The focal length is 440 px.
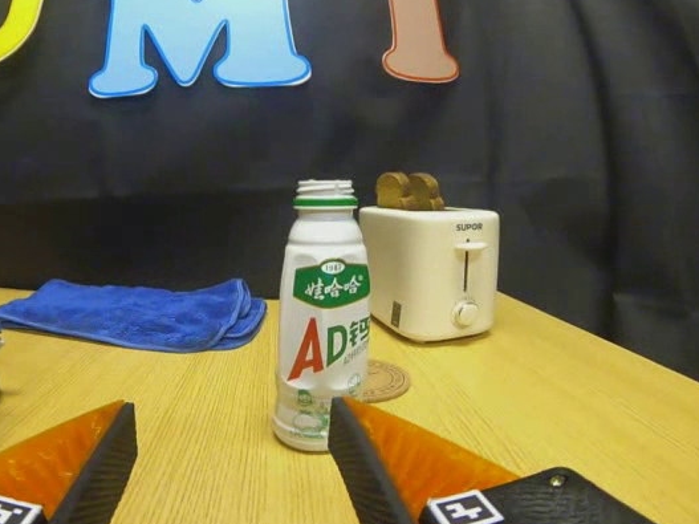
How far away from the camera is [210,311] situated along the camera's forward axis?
497mm

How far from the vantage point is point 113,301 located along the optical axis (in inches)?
19.14

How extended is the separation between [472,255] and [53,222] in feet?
1.99

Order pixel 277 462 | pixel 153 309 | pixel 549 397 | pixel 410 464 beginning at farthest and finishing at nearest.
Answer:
pixel 153 309 → pixel 549 397 → pixel 277 462 → pixel 410 464

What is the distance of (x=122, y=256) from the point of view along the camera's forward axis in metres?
0.59

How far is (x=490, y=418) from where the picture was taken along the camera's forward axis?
1.020 feet

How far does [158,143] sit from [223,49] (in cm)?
19.4

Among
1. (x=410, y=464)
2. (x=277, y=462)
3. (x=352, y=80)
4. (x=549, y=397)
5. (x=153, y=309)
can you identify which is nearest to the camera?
(x=410, y=464)

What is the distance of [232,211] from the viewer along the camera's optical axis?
1.986 ft

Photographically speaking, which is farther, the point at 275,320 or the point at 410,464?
the point at 275,320

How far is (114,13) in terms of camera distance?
48.6 cm

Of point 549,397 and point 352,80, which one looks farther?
point 352,80

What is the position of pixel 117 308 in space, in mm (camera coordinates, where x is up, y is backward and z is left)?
(-70, -458, 277)

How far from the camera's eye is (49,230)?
54.9cm

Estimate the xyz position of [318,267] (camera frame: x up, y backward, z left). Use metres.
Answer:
(-0.003, -0.237, 0.017)

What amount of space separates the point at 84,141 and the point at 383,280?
49.4 centimetres

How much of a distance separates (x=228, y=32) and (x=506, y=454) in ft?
2.21

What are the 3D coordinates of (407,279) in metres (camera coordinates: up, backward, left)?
(-0.022, -0.470, -0.066)

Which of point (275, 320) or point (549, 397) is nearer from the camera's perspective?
point (549, 397)

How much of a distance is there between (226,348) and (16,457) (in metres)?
0.37

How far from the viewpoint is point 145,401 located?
1.017ft

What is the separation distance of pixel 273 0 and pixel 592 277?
793 millimetres

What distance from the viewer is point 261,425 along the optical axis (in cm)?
29.8
